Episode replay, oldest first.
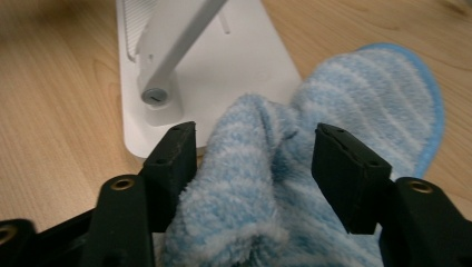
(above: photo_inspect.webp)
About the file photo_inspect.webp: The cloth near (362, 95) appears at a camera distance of 140 mm.
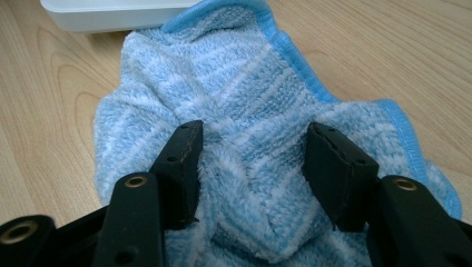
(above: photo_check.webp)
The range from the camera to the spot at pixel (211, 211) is 81 mm.
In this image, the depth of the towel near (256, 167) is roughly 95 mm.
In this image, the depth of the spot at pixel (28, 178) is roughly 128 mm.
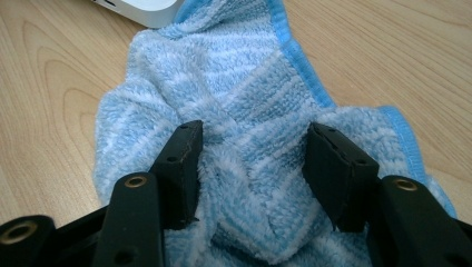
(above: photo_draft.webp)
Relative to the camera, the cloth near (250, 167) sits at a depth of 96 mm.
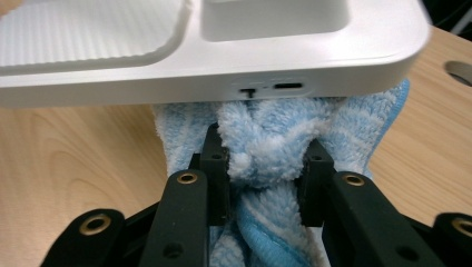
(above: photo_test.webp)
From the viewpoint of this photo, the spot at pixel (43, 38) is 96 mm away.
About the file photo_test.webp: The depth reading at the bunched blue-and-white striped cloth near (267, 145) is 80 mm.
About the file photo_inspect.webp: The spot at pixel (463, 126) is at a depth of 166 mm.
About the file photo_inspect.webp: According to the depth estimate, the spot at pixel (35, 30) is 215 mm from the camera.
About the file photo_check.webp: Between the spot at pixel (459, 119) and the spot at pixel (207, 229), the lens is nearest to the spot at pixel (207, 229).
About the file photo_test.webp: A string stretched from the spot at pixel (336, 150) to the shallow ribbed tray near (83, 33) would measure 109 mm.
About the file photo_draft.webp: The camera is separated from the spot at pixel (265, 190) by 92 mm.
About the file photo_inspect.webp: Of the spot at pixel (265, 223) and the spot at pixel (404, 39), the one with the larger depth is the spot at pixel (404, 39).
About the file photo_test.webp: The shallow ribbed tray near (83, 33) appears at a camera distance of 93 mm.
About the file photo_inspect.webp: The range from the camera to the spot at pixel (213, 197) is 76 mm.
